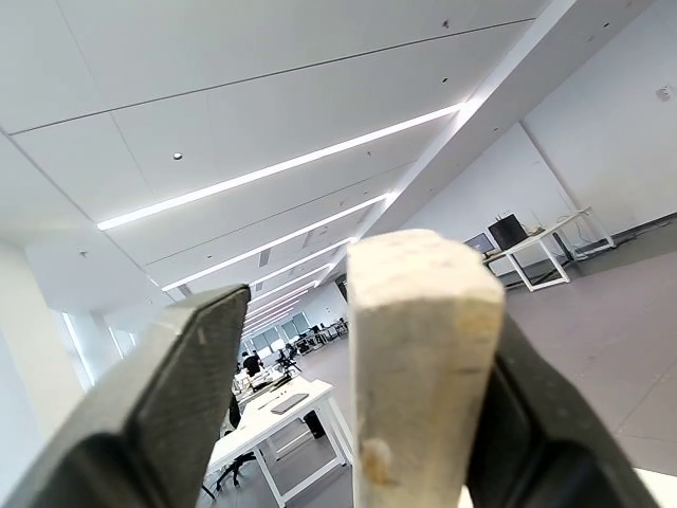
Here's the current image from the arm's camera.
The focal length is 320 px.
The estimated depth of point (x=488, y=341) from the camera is 2.5 in.
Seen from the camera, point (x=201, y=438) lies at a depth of 2.8 in.
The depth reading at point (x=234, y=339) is 3.4 in.
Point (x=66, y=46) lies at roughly 53.6 in from the camera.
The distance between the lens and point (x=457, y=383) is 2.6 in.
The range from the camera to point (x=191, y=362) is 2.6 in.
